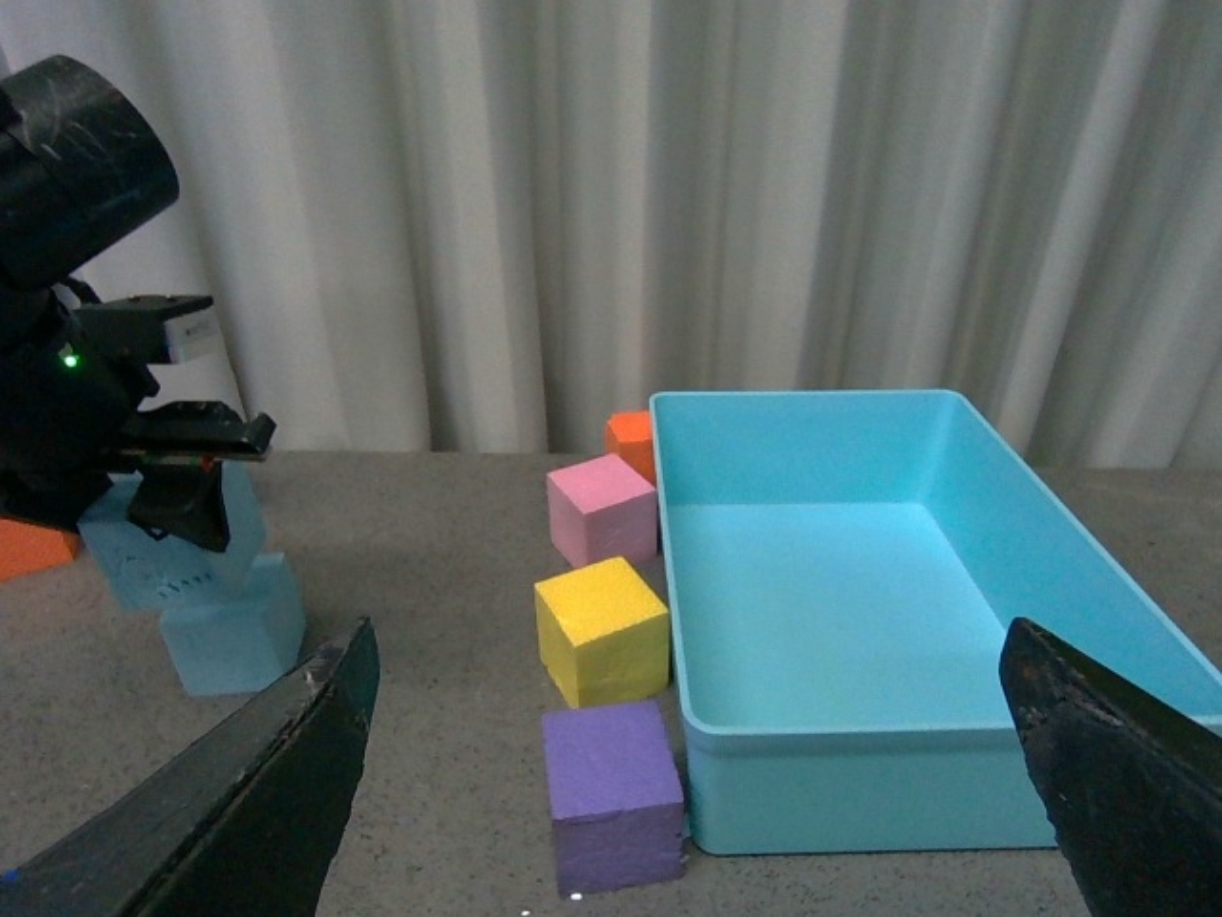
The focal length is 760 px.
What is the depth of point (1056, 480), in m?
0.678
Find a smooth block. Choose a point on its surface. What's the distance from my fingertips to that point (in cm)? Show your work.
Where the fingertips would meet: pixel (672, 638), depth: about 10.0 cm
Smooth block: pixel (613, 778), depth: about 34.1 cm
Forward = object depth - fingertip depth = 34.1 - 10.0 = 24.1 cm
Right of the fingertips: about -0.7 cm
Down from the fingertips: about 11.7 cm
Distance = sqrt(forward^2 + right^2 + down^2) = sqrt(24.1^2 + (-0.7)^2 + 11.7^2) = 26.8 cm
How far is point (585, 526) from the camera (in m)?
0.523
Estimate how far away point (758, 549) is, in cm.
58.2
